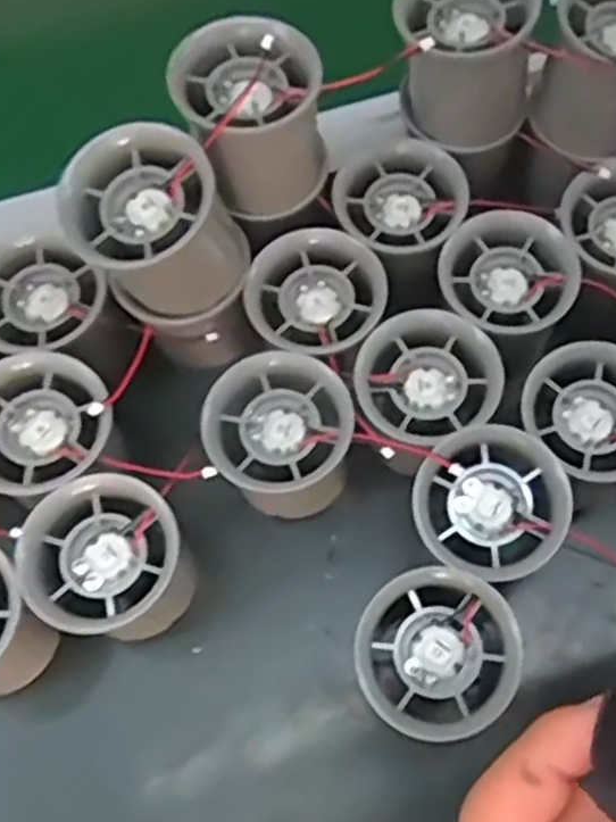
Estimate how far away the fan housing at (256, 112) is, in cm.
33.5
